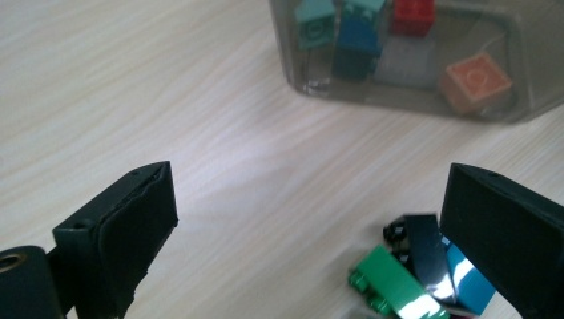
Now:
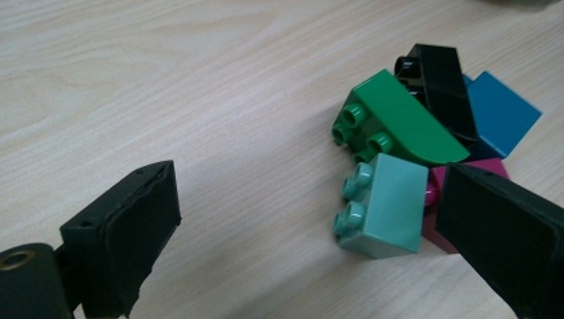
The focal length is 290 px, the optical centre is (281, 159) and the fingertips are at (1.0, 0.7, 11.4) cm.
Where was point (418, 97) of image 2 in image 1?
[406, 266]
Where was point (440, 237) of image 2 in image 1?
out of view
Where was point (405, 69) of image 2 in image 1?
[397, 234]
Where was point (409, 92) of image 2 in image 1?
[399, 263]
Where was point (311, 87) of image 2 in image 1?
[328, 234]
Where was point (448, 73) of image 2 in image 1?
[430, 241]
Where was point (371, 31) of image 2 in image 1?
[372, 171]
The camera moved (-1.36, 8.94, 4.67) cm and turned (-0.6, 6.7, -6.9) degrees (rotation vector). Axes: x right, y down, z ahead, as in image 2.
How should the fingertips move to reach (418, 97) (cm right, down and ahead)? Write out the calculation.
Match in image 1: (406, 266)
Lens distortion: small
Without the rotation = (406, 266) rotated by (0.6, -6.7, 6.9) degrees = (354, 270)
Shift in y = 270 - 97 = 173 px
Pixels from centre = 270 - 159 = 111 px
Depth = (focal length * move down - pixels from centre * move ahead) / shift = (290 * 8.94 - 111 * 4.67) / 173 = (2592.6 - 518.37) / 173 = 2074.23 / 173 = 12.0 cm
Right of the camera = (x - centre x) * depth / focal length = (418 - 281) * 12.0 / 290 = 5.7 cm
Down from the camera = (y - centre y) * depth / focal length = (97 - 159) * 12.0 / 290 = -2.6 cm
Offset = (right, down, depth) - fingertips = (5.7, -2.6, 12.0) - (1.0, 0.7, 11.4) = (4.7, -3.3, 0.6) cm
Between the fingers? no
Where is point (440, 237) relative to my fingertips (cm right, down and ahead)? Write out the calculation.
Match in image 1: out of view, so can't triangulate
Depth ≈ 12.0 cm
Right of the camera = (x - centre x) * depth / focal length = (440 - 281) * 12.0 / 290 = 6.6 cm
Down from the camera = (y - centre y) * depth / focal length = (237 - 159) * 12.0 / 290 = 3.2 cm
Offset = (right, down, depth) - fingertips = (6.6, 3.2, 12.0) - (1.0, 0.7, 11.4) = (5.6, 2.5, 0.6) cm
Between the fingers? no
